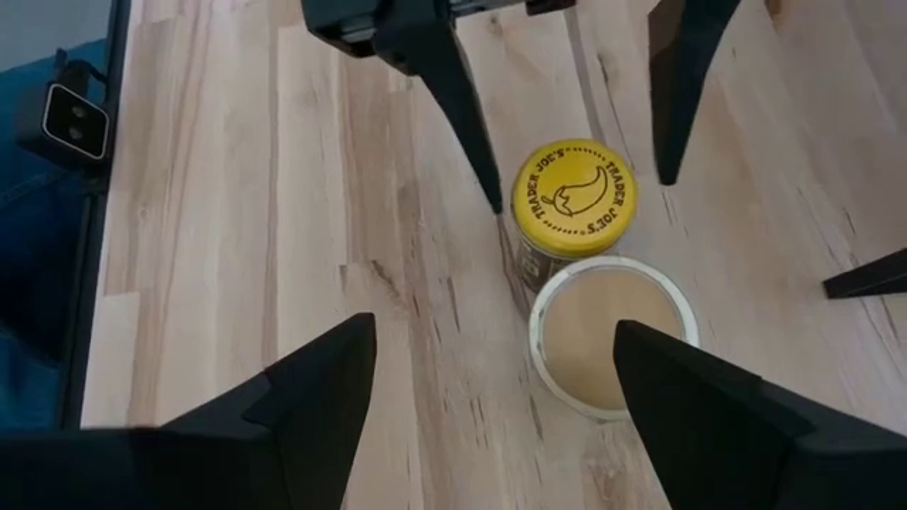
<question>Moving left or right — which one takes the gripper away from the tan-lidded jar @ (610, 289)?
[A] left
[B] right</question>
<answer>[A]</answer>
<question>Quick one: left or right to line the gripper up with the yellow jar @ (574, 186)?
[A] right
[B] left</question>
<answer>[A]</answer>
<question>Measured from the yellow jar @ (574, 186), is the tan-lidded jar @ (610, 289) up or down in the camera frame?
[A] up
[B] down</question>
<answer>[B]</answer>
